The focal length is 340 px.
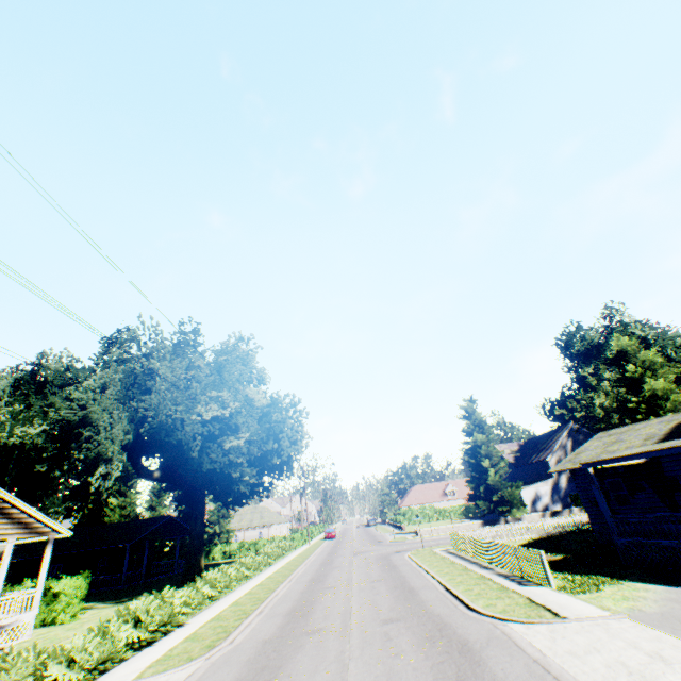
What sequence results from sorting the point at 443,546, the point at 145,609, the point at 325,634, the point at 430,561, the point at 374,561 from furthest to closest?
the point at 443,546 > the point at 374,561 > the point at 430,561 > the point at 145,609 > the point at 325,634

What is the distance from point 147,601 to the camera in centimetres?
1366

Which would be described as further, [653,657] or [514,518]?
[514,518]

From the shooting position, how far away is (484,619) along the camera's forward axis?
11000 millimetres

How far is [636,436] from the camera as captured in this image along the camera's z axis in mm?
21031

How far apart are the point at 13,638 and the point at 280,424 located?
1904cm

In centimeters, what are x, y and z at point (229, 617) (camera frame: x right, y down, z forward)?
(-499, 1243, 1527)

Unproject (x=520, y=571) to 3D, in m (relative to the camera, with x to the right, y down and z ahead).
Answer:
(8.36, 10.73, 15.79)

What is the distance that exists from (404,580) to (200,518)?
65.5 feet

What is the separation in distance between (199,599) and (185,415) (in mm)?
10877

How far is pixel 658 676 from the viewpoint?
6.61 m

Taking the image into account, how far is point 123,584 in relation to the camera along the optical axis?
30.9 meters

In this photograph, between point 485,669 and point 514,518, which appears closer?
point 485,669

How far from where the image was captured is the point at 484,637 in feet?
31.6

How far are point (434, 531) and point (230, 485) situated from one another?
26.9m

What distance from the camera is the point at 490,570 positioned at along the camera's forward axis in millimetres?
17453

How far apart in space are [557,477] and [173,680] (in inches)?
1992

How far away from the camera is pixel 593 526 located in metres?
21.2

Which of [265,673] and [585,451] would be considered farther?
[585,451]

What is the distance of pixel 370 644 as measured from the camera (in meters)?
10.3

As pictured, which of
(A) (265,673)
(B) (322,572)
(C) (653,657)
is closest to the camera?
(C) (653,657)

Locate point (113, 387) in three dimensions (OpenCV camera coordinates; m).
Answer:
(-17.53, 3.65, 26.28)

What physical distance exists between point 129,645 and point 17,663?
3231 mm
